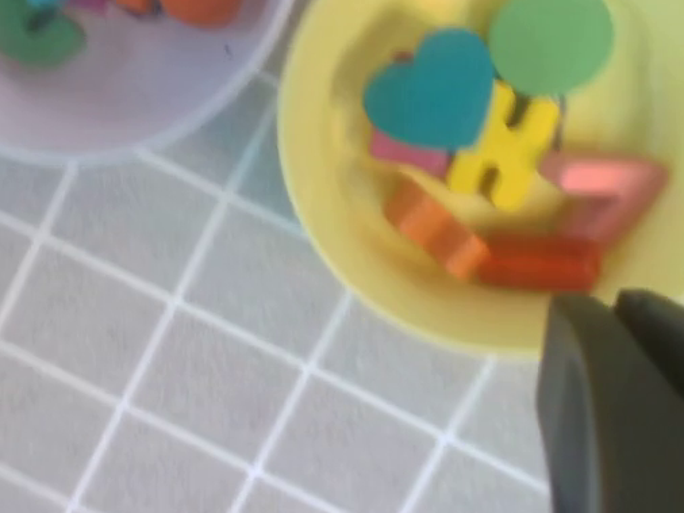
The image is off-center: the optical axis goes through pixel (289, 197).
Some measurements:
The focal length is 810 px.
xyz of the teal heart relative to the camera, in inches, axes x right, y up, z backward.
Answer: (1.5, 1.0, -8.8)
where is the small red bar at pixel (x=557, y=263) relative to the camera? answer as x, y, z in inches, using x right, y up, z backward.
Answer: (2.9, -0.7, -8.8)
